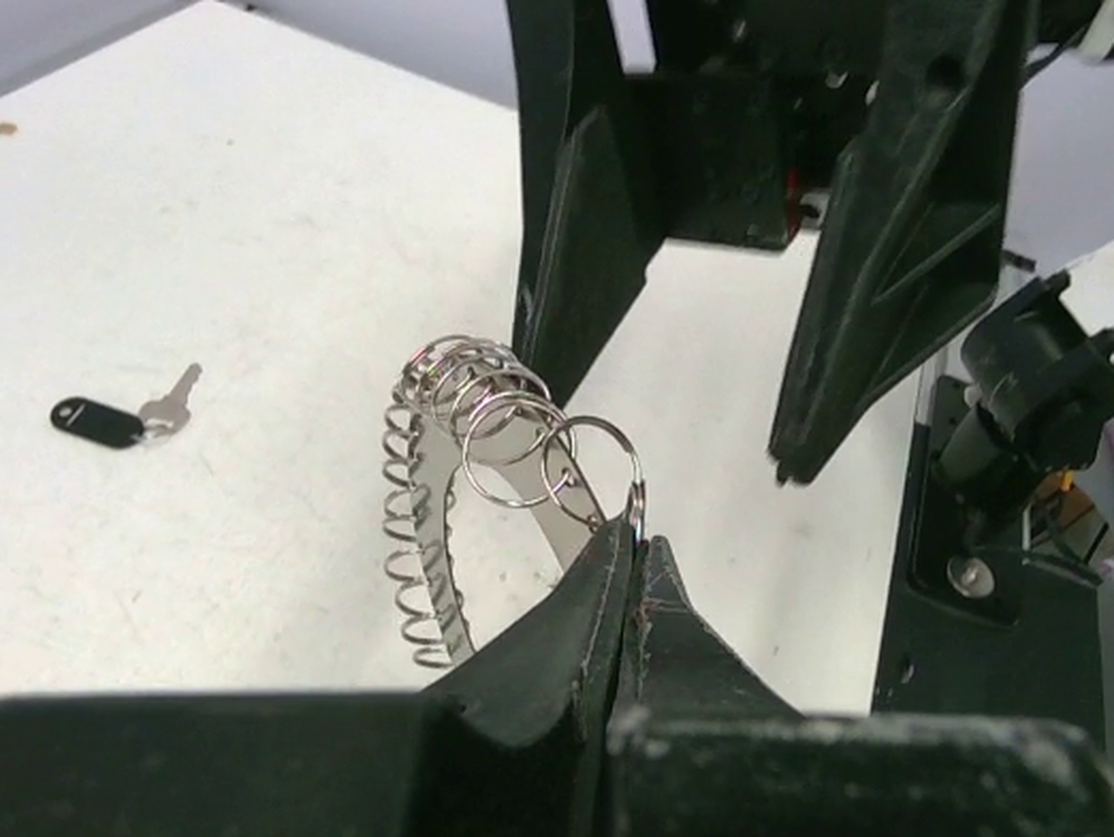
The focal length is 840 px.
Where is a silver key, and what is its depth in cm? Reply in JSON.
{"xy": [165, 413], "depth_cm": 46.1}
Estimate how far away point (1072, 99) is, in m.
0.647
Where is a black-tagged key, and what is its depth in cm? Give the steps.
Position in the image: (80, 417)
Opposite edges: (55, 408), (142, 437)
Apparent size = √((142 − 55)² + (437 − 408)²) = 92 px
Physical size ≈ 5.0 cm
Depth = focal length × physical size / apparent size = 840 × 5.0 / 92 = 45.7 cm
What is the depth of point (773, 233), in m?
0.197
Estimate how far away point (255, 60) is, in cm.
70.2
